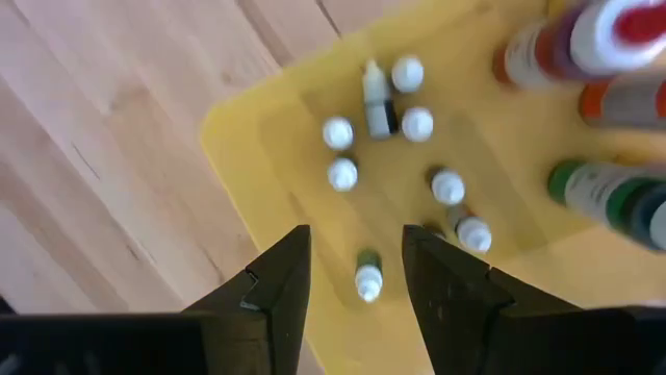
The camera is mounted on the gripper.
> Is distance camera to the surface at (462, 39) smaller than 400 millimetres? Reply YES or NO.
YES
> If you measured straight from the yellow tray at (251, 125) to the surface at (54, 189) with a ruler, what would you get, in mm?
Somewhere around 172 millimetres.
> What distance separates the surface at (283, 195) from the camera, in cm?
It's roughly 24.8 centimetres from the lens.
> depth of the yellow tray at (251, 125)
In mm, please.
Depth: 239 millimetres.
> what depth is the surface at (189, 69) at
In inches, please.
Somewhere near 9.3 inches.
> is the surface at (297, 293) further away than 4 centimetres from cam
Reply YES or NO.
YES
